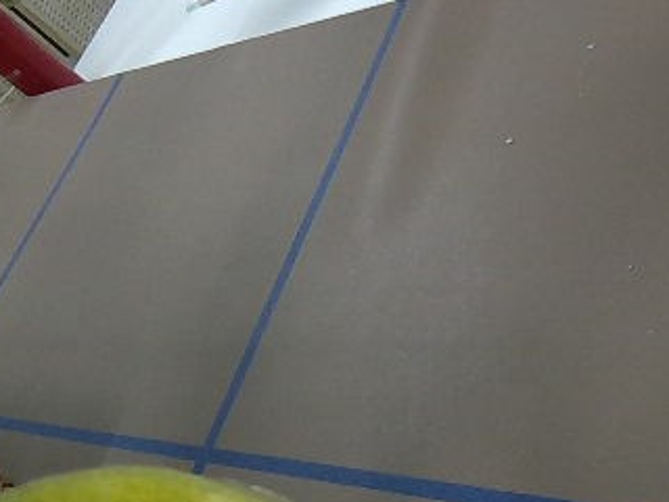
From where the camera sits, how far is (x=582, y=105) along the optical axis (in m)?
0.586

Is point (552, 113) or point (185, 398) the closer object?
point (552, 113)

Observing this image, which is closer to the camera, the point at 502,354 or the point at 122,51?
the point at 502,354

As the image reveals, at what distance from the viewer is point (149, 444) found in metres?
0.670

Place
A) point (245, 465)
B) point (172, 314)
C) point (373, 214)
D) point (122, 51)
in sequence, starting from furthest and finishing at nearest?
point (122, 51) → point (172, 314) → point (373, 214) → point (245, 465)

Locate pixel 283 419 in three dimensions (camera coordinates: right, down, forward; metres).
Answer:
(-0.031, 0.104, 0.599)

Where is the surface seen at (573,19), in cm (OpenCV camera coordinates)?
(15.9, -15.4, 63.7)

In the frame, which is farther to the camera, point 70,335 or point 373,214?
point 70,335

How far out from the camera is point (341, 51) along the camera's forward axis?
80.5 centimetres

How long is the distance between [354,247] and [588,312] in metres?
0.198

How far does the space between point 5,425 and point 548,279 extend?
492 millimetres

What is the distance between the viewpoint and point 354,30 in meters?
0.810

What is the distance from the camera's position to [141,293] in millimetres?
788

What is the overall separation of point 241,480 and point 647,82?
0.342 metres

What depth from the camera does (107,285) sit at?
83.1 cm

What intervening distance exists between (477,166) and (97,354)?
0.350m

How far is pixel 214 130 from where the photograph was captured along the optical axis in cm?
86.4

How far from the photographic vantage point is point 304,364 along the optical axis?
0.616 m

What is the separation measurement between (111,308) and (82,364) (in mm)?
52

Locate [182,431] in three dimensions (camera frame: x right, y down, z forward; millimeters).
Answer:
(-101, 122, 655)

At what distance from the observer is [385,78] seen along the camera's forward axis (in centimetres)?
74.0

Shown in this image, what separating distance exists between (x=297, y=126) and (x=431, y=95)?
135 mm

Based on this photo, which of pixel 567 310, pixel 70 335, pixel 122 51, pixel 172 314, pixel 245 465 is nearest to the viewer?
pixel 567 310
